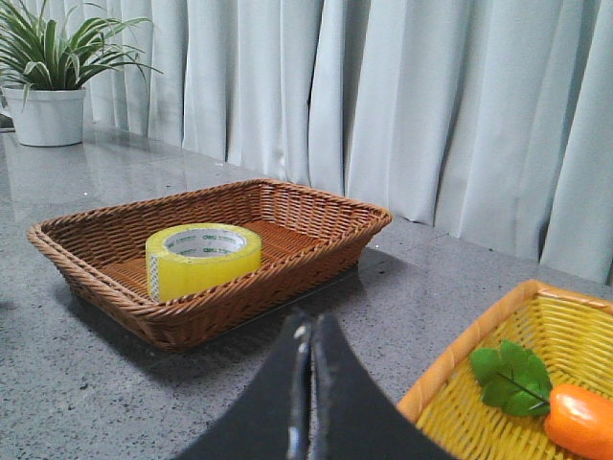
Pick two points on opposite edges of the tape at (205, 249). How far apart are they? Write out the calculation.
True size: about 11.0 cm
Opposite edges: (147, 270), (259, 237)
Size in the image = sqrt((259 - 147)^2 + (270 - 237)^2) = 117 px
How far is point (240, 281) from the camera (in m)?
0.378
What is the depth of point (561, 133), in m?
0.570
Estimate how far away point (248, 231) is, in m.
0.491
